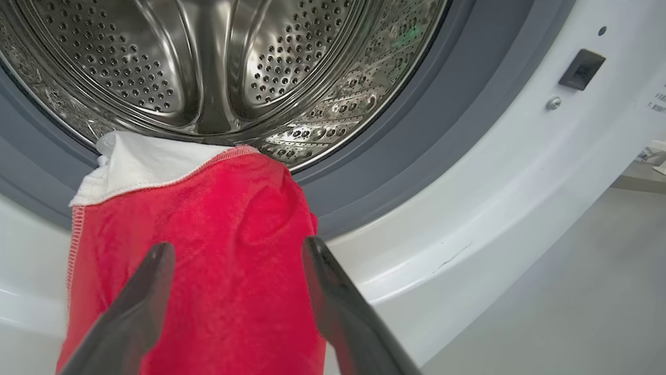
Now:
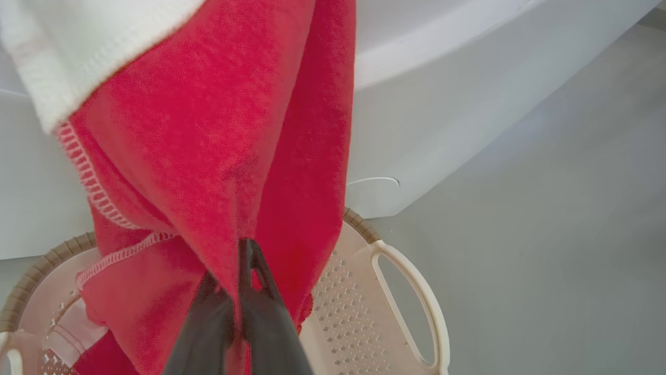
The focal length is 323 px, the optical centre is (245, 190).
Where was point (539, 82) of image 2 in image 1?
[481, 298]
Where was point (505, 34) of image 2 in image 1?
[434, 280]
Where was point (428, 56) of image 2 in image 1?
[380, 296]
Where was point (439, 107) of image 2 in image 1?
[402, 321]
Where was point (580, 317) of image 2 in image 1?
out of view
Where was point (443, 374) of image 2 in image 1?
out of view
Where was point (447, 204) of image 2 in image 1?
out of view
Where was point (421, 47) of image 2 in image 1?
[374, 289]
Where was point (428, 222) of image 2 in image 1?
out of view
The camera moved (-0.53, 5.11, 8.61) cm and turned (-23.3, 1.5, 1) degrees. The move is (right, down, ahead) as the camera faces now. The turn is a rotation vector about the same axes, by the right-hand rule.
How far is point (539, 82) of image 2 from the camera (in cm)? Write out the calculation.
Same point in image 1: (481, 298)
Lens distortion: too large to triangulate
Estimated depth ≈ 22.8 cm
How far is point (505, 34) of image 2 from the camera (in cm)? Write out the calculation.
Same point in image 1: (434, 280)
Lens distortion: too large to triangulate
Estimated depth ≈ 17.6 cm
